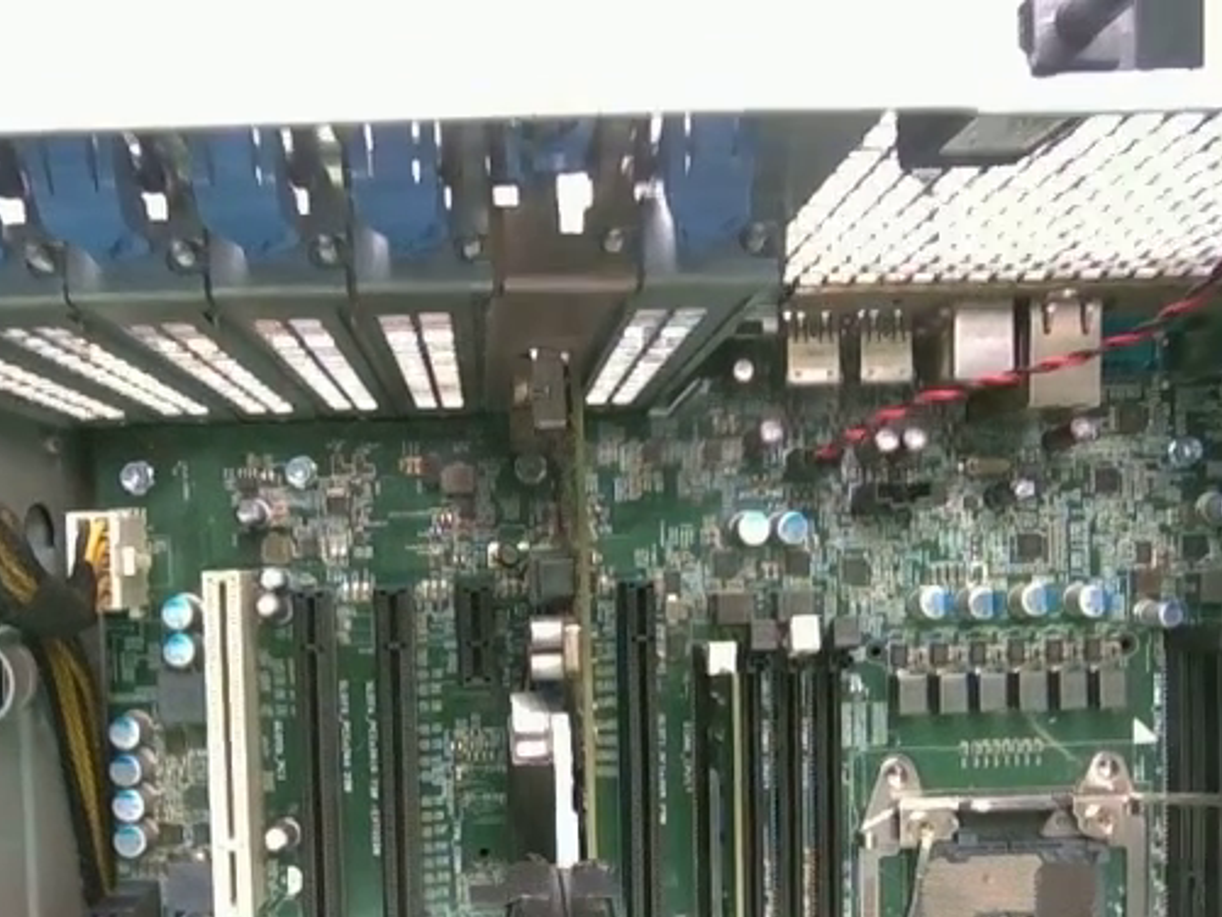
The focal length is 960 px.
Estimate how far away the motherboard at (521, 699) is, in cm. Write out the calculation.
True span ~ 27.7 cm
Endpoints: (110, 699), (1174, 699)
Span in the image = 1174 - 110 = 1064 px
Distance = focal length * true span / span in the image = 960 * 27.7 / 1064 = 25.0 cm
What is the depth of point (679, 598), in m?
0.248
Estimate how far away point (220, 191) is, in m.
0.123
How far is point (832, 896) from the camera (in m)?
0.248
